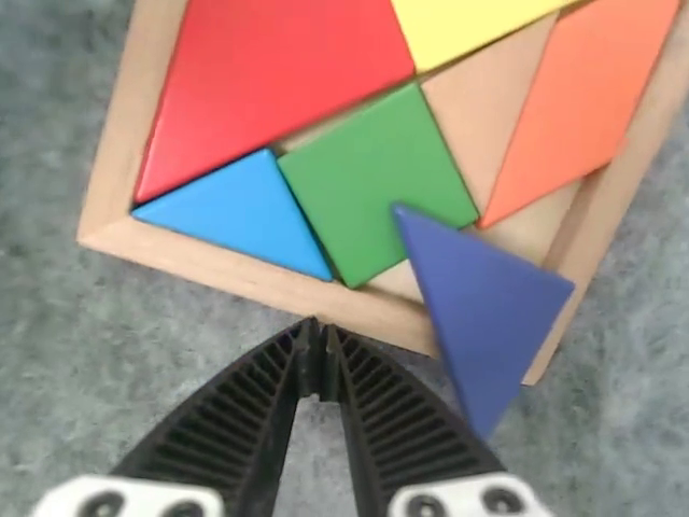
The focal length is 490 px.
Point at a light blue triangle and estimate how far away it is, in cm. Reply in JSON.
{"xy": [237, 214], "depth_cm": 11.5}
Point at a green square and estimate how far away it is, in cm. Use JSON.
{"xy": [376, 178], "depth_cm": 11.6}
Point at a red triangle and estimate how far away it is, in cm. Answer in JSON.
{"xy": [269, 75], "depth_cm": 10.8}
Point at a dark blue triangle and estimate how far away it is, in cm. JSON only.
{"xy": [478, 302], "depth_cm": 11.9}
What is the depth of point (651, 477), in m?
0.156
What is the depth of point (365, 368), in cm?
10.9
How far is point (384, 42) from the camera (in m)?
0.108
